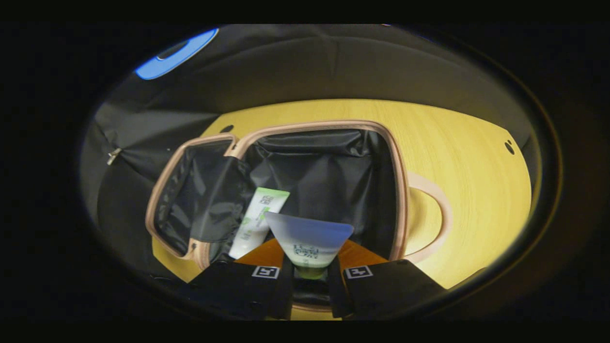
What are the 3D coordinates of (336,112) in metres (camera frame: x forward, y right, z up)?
(0.322, 0.076, 0.164)

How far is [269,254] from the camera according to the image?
0.284 ft

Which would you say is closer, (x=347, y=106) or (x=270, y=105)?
(x=347, y=106)

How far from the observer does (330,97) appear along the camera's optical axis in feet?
1.191

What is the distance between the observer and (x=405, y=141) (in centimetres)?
23.5

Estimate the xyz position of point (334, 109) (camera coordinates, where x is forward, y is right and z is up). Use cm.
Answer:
(33.1, 7.2, 17.9)

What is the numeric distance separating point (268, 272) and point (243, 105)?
51.7cm

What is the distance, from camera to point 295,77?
0.286 meters

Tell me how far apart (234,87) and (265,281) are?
1.550 feet

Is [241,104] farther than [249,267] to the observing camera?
Yes

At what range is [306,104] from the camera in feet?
1.226

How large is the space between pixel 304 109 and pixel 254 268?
15.45 inches

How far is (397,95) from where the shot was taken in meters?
0.270

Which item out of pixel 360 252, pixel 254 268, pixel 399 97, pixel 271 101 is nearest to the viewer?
pixel 254 268

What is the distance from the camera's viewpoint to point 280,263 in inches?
2.92

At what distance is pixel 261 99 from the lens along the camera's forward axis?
39.0 cm
